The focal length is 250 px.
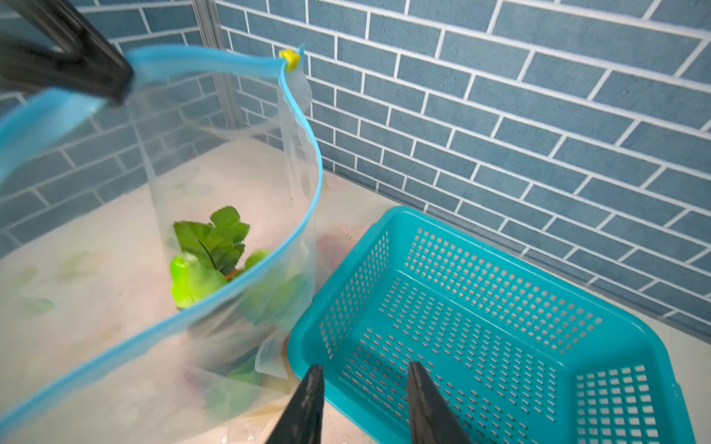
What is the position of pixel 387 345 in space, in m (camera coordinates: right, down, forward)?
(0.036, 0.150, 0.355)

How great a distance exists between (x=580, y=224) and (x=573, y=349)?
0.206m

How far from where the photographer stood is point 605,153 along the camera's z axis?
1.198 feet

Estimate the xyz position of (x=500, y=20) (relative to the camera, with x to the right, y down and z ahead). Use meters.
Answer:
(0.186, -0.267, 0.337)

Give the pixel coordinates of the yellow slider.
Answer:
(289, 59)

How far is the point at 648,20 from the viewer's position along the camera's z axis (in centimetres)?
28.1

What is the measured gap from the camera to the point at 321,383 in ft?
0.295

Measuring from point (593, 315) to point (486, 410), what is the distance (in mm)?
177

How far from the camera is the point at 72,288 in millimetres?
364

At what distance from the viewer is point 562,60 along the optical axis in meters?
0.332

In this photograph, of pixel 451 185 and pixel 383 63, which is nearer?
pixel 383 63

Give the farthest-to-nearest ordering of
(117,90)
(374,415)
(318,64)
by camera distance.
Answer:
(318,64)
(374,415)
(117,90)

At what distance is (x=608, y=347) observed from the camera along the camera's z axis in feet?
1.047

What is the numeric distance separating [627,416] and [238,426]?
0.428 metres

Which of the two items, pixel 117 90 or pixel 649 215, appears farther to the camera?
pixel 649 215

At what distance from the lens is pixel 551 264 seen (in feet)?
1.651

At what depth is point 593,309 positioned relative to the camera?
1.037 ft

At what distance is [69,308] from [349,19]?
0.586 m
